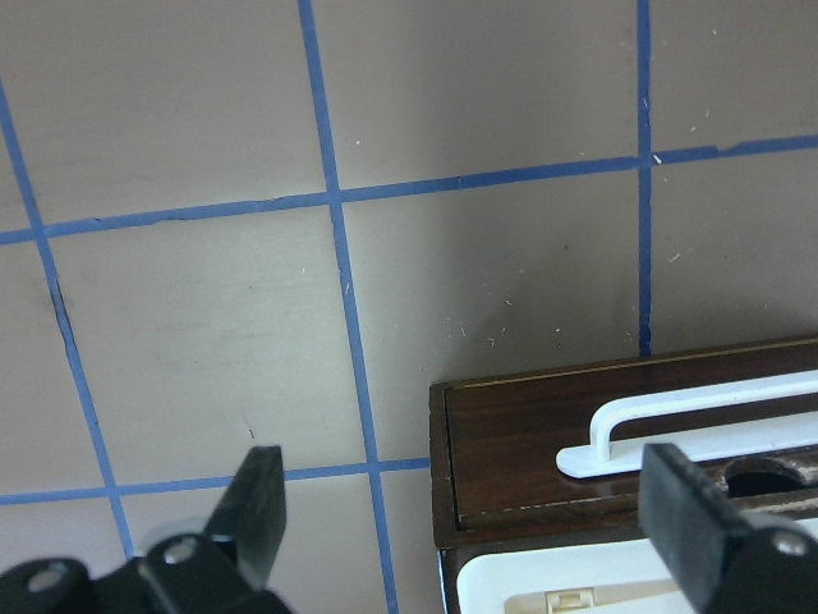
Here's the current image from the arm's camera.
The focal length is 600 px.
- to point at the handle @ (583, 461) how must the gripper move in left right and up down
Use millimeters.
- Right by 80 millimeters, down by 90 millimeters.
- How far in front of the end effector tip, along its axis, is the handle @ (583, 461)? Use millimeters.
- 176 millimeters.
